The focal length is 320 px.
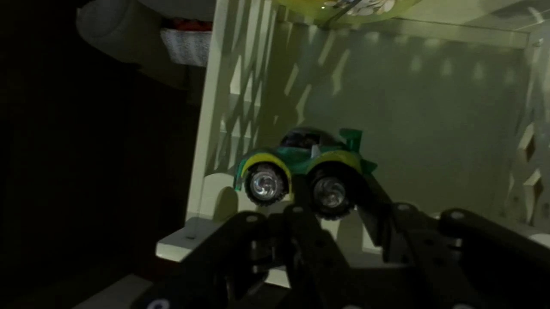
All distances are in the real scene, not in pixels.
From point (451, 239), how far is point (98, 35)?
1924mm

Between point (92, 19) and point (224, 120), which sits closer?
point (224, 120)

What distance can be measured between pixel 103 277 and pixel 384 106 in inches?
108.33

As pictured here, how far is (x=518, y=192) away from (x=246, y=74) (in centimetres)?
39.0

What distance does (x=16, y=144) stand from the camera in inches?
71.28

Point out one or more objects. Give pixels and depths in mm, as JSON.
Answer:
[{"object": "green toy car", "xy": [296, 158], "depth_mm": 174}]

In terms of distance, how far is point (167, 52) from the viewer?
1888 millimetres

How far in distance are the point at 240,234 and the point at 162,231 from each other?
9.060 ft

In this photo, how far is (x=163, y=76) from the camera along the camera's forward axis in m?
2.065

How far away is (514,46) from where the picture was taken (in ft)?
1.505

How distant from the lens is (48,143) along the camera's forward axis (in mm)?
1996

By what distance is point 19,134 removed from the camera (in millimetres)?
1815

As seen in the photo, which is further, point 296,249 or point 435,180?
point 435,180

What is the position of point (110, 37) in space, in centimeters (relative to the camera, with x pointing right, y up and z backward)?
(-86.3, 61.3, -163.2)

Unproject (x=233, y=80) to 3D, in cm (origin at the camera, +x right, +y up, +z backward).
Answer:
(-5.0, 8.8, -36.3)

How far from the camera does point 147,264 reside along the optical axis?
268.7 centimetres

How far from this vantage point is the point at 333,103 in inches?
19.86
